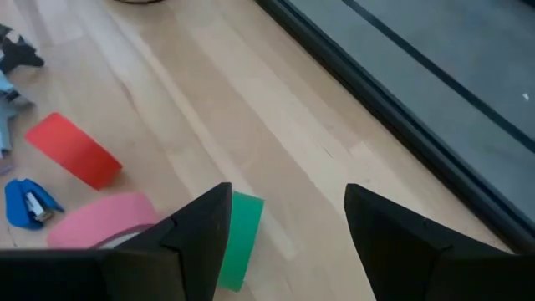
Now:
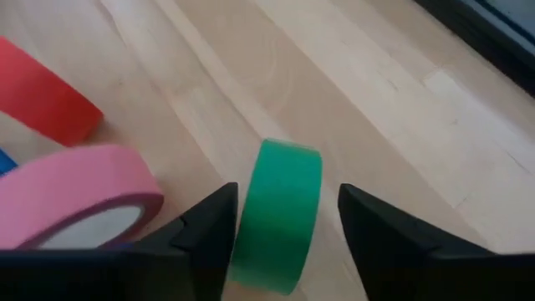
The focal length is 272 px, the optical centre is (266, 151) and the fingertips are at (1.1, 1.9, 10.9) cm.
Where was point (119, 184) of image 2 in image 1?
[137, 218]
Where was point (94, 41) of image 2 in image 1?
[116, 111]
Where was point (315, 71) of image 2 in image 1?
[274, 140]
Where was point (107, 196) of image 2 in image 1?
[128, 226]
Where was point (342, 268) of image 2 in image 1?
[282, 280]
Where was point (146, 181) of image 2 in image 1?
[152, 215]
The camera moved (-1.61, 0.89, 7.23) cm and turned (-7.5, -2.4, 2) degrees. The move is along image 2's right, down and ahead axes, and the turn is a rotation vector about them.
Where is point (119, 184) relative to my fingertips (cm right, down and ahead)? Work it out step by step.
Same point in image 1: (137, 218)
Lens distortion: small
Without the rotation = (137, 218) rotated by (7.5, 2.4, -2) degrees = (155, 184)
Disparity in x = 155 − 119 = 36 px
Pixels from centre = 155 − 266 = -111 px
Depth = (focal length × move right − pixels from centre × move ahead) / disparity = (272 × (-1.61) − (-111) × 7.23) / 36 = (-437.92 − (-802.53)) / 36 = 364.61 / 36 = 10.1 cm
Right of the camera = (x − centre x) × depth / focal length = (119 − 266) × 10.1 / 272 = -5.5 cm
Down from the camera = (y − centre y) × depth / focal length = (184 − 151) × 10.1 / 272 = 1.2 cm
From the fingertips = (right, down, depth) − fingertips = (-5.5, 1.2, 10.1) − (1.1, 1.9, 10.9) = (-6.6, -0.7, -0.8) cm
Would the fingertips close on that exact spot? no
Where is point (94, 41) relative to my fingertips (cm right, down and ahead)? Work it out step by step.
Same point in image 1: (116, 111)
Lens distortion: small
Without the rotation = (116, 111) rotated by (7.5, 2.4, -2) degrees = (125, 80)
Disparity in y = 80 − 41 = 39 px
Pixels from centre = 80 − 151 = -71 px
Depth = (focal length × move down − pixels from centre × move ahead) / disparity = (272 × 0.89 − (-71) × 7.23) / 39 = (242.08 − (-513.33)) / 39 = 755.41 / 39 = 19.4 cm
Right of the camera ≈ -12.5 cm
Down from the camera ≈ -7.9 cm
From the fingertips = (right, down, depth) − fingertips = (-12.5, -7.9, 19.4) − (1.1, 1.9, 10.9) = (-13.6, -9.8, 8.5) cm
Would the fingertips close on that exact spot? no
